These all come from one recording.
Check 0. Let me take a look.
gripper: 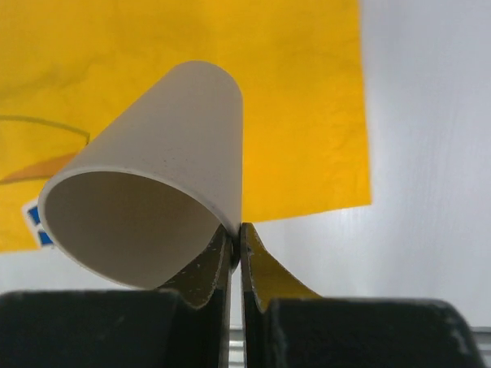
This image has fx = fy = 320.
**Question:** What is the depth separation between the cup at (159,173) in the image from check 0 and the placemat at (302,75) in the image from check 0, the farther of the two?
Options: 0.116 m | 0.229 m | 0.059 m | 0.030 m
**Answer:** 0.229 m

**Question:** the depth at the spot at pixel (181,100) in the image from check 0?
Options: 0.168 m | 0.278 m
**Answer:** 0.168 m

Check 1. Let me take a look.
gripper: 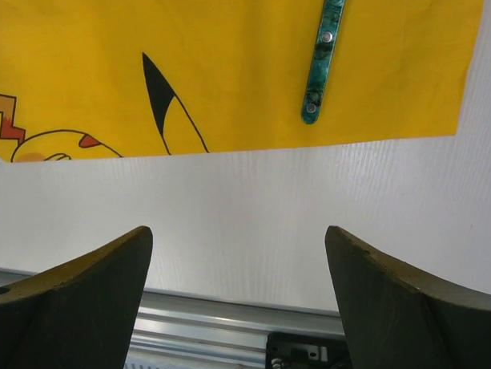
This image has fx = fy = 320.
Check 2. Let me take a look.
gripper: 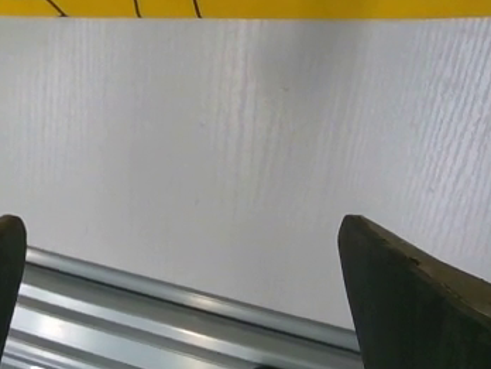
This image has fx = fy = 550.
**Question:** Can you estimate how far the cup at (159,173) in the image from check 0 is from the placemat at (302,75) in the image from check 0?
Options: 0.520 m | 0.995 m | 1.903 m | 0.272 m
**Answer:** 0.272 m

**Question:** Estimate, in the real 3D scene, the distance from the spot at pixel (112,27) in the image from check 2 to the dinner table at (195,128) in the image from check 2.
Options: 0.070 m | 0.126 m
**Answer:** 0.070 m

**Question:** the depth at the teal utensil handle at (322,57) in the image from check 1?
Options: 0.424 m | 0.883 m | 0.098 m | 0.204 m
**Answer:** 0.204 m

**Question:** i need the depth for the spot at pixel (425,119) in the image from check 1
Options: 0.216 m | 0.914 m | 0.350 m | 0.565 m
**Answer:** 0.216 m

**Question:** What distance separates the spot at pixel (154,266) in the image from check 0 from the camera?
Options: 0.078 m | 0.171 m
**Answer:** 0.171 m

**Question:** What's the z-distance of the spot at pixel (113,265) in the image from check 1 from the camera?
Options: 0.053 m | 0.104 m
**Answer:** 0.104 m

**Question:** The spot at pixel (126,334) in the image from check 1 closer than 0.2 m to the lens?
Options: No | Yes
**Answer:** Yes

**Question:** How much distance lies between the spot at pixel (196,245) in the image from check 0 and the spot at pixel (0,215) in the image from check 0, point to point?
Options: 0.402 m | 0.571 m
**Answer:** 0.402 m

